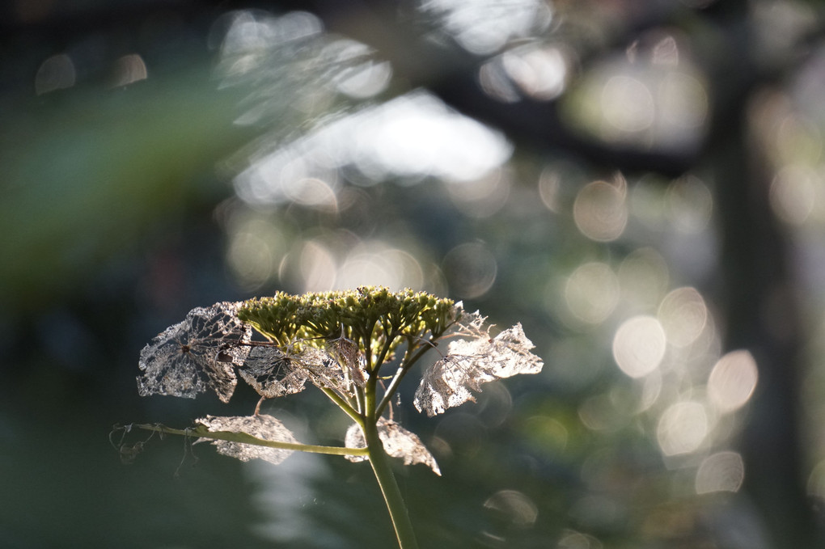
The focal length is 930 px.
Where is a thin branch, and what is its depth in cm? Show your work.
Pixel: (401, 376)
Edge pixels: (375, 416), (428, 339)
Span in pixels = √((428 − 375)² + (416 − 339)²) = 93 px
Actual span ≈ 3.0 cm
Depth = focal length × actual span ÷ span in pixels = 930 × 3.0 ÷ 93 = 30.0 cm
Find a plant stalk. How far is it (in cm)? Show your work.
Pixel: (388, 487)
Edge pixels: (367, 420), (410, 548)
Span in pixels = √((410 − 367)² + (548 − 420)²) = 135 px
Actual span ≈ 4.1 cm
Depth = focal length × actual span ÷ span in pixels = 930 × 4.1 ÷ 135 = 28.2 cm
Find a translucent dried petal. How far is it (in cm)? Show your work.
Pixel: (473, 365)
Edge pixels: (412, 402), (526, 337)
Span in pixels = √((526 − 412)² + (402 − 337)²) = 131 px
Actual span ≈ 4.3 cm
Depth = focal length × actual span ÷ span in pixels = 930 × 4.3 ÷ 131 = 30.5 cm
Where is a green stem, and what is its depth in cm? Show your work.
Pixel: (251, 440)
Edge pixels: (134, 425), (367, 453)
Span in pixels = √((367 − 134)² + (453 − 425)²) = 235 px
Actual span ≈ 7.1 cm
Depth = focal length × actual span ÷ span in pixels = 930 × 7.1 ÷ 235 = 28.1 cm
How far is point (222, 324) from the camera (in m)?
0.31
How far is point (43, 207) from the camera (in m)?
0.29
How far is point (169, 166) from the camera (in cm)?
30.8
